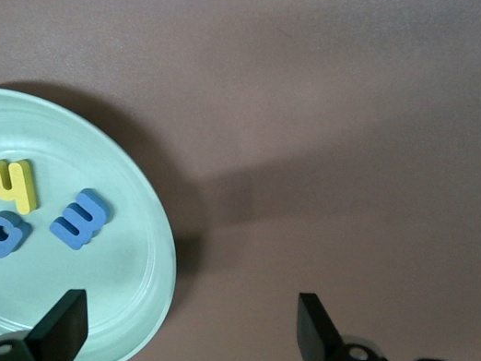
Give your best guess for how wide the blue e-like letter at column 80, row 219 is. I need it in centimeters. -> Around 2.4 cm
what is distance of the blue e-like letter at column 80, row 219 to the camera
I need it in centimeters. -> Around 22.2 cm
